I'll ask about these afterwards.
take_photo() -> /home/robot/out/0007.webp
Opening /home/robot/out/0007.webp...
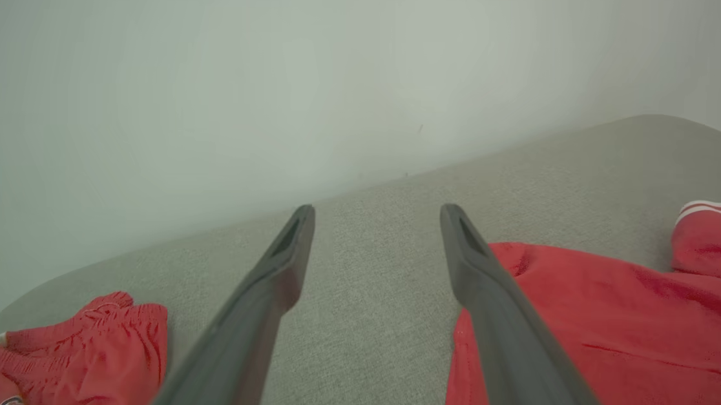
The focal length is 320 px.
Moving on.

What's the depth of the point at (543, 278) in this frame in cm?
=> The range from the camera to the point at (543, 278) is 23.4 centimetres.
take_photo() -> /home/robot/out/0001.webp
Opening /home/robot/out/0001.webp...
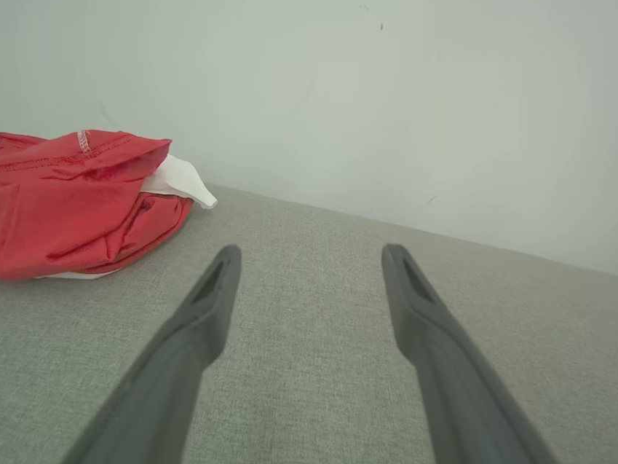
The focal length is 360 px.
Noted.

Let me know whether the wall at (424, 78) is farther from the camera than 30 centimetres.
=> Yes
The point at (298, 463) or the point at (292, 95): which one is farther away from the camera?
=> Depth comparison of the point at (298, 463) and the point at (292, 95): the farther is the point at (292, 95).
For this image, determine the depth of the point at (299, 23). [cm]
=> Along the camera's viewing axis, the point at (299, 23) is 53.1 centimetres out.
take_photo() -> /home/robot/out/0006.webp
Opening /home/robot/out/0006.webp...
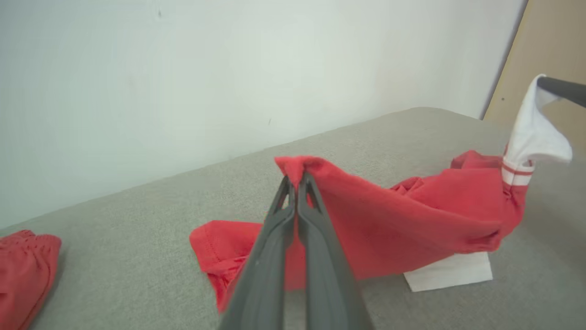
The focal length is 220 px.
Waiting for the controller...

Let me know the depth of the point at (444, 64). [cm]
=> The point at (444, 64) is at a depth of 84.7 centimetres.
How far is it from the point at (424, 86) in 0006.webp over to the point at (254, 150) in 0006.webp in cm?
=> From the point at (424, 86) in 0006.webp to the point at (254, 150) in 0006.webp it is 70.8 centimetres.
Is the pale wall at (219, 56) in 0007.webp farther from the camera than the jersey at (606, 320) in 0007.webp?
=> Yes
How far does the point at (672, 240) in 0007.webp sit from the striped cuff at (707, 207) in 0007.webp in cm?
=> The actual distance between the striped cuff at (707, 207) in 0007.webp and the point at (672, 240) in 0007.webp is close to 4.3 centimetres.
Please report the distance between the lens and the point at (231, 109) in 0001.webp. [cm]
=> The point at (231, 109) in 0001.webp appears at a camera distance of 58.1 centimetres.
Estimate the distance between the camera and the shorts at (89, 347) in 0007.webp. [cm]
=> Measured from the camera, the shorts at (89, 347) in 0007.webp is 22.0 centimetres away.
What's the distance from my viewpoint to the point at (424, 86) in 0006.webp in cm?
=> Relative to the camera, the point at (424, 86) in 0006.webp sits at a depth of 83.9 centimetres.
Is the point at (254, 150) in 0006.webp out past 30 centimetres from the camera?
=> Yes
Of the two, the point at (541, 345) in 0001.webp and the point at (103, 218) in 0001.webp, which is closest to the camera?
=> Between the point at (541, 345) in 0001.webp and the point at (103, 218) in 0001.webp, the one closer to the camera is the point at (103, 218) in 0001.webp.
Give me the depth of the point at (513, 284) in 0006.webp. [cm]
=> The range from the camera to the point at (513, 284) in 0006.webp is 20.5 centimetres.
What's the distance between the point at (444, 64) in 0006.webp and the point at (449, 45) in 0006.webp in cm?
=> The 3D distance between the point at (444, 64) in 0006.webp and the point at (449, 45) in 0006.webp comes to 6.9 centimetres.
